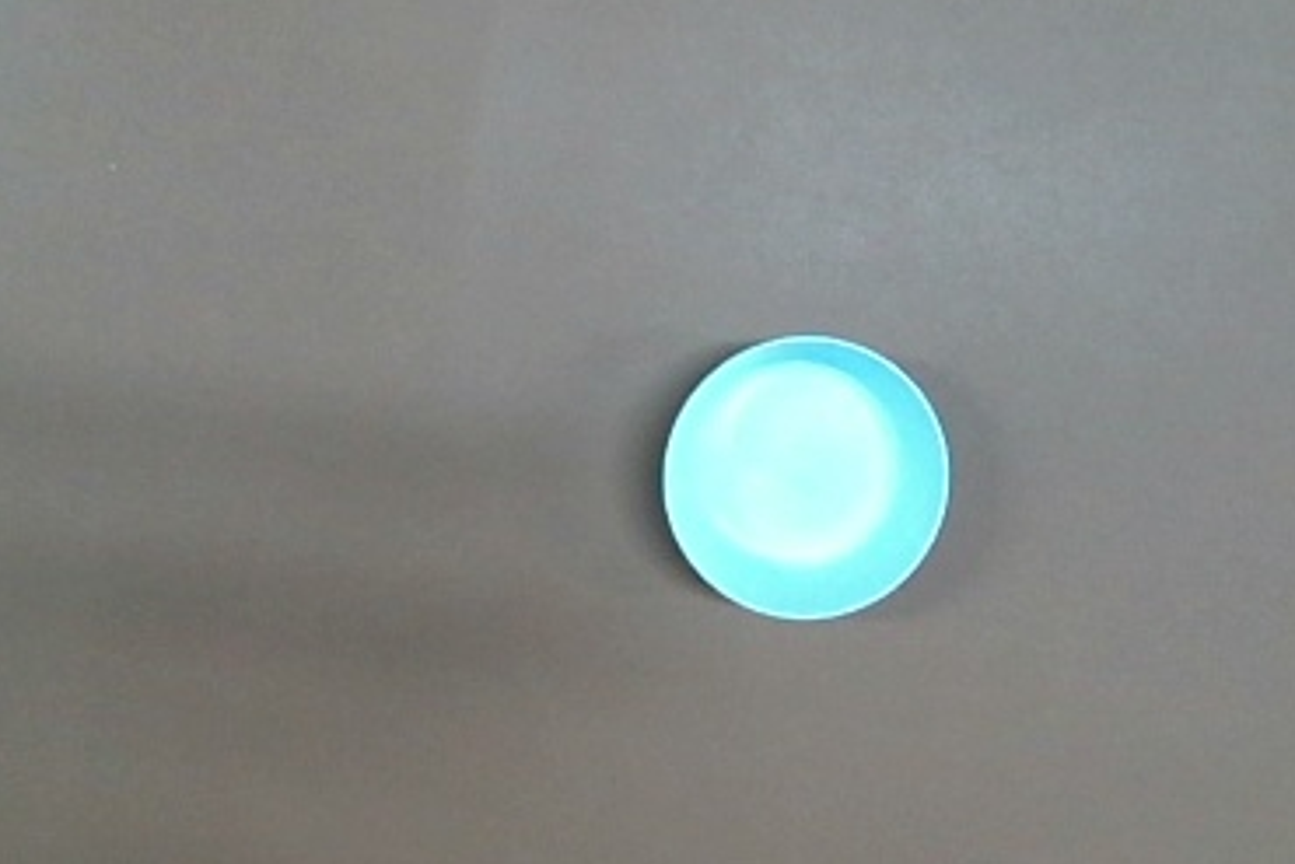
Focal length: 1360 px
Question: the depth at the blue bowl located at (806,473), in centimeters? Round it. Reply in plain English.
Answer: The distance from the camera to the blue bowl located at (806,473) is 61 cm.

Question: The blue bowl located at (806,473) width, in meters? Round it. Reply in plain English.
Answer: For the blue bowl located at (806,473), the width is 0.12 m.

